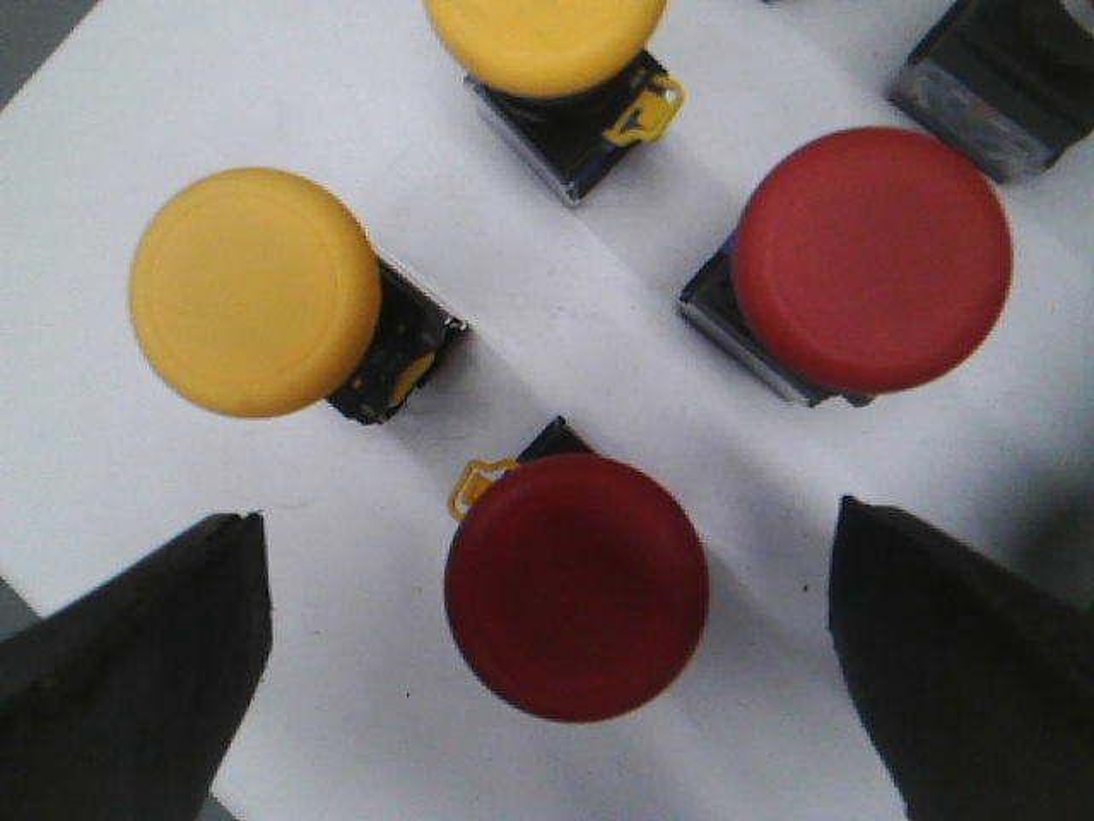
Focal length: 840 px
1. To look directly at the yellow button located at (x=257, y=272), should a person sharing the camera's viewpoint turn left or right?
left
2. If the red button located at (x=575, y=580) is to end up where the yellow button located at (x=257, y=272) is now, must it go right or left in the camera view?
left
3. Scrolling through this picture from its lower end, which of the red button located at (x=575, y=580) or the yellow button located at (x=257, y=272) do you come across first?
the red button
